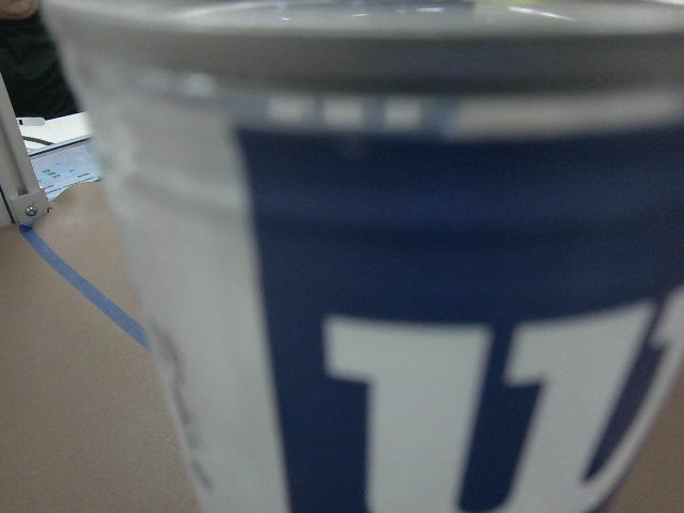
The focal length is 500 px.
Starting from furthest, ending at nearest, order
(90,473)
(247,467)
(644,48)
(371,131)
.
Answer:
(90,473), (644,48), (247,467), (371,131)

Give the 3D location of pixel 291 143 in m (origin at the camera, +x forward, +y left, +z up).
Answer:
(0.154, 0.016, 0.036)

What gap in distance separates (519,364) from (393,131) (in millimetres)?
85

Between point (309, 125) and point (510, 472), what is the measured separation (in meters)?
0.13

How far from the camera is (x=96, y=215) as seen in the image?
1.551ft

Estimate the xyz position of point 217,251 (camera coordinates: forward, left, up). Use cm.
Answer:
(16.9, 4.2, 0.2)

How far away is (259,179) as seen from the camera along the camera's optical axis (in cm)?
15.7

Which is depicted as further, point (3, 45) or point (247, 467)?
point (3, 45)

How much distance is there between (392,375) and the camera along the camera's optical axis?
15.1cm

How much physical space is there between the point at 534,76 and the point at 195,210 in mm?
128

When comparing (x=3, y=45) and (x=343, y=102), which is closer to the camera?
(x=343, y=102)

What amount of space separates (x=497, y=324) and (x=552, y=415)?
1.62 inches

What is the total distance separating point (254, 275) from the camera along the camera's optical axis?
16.1 cm

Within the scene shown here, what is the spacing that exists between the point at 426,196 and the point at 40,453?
0.24m

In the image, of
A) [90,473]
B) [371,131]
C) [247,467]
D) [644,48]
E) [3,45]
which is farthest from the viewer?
[3,45]

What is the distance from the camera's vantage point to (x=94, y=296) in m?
0.36

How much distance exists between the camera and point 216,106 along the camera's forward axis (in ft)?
0.55

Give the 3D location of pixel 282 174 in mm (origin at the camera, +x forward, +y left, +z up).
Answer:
(154, 18, 26)

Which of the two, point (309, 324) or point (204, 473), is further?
point (204, 473)

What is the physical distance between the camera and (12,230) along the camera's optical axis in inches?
17.48

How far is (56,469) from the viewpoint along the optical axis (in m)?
0.24

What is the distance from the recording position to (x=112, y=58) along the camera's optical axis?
0.22 m

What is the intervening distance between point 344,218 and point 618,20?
0.449ft
